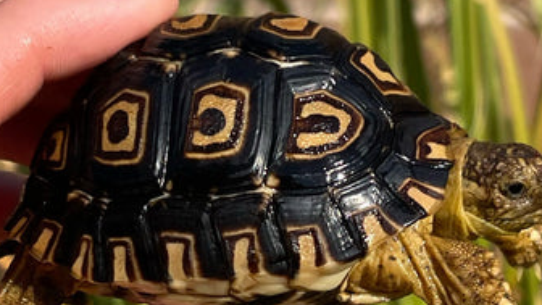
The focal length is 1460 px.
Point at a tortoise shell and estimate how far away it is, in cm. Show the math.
Pixel: (231, 167)
Edge pixels: (18, 205), (450, 125)
Apparent size = √((450 - 18)² + (205 - 125)²) = 439 px
Physical size ≈ 7.4 cm
Depth = focal length × physical size / apparent size = 1460 × 7.4 / 439 = 24.6 cm
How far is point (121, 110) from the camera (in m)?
0.25
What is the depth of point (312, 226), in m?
0.24
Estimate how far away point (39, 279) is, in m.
0.26
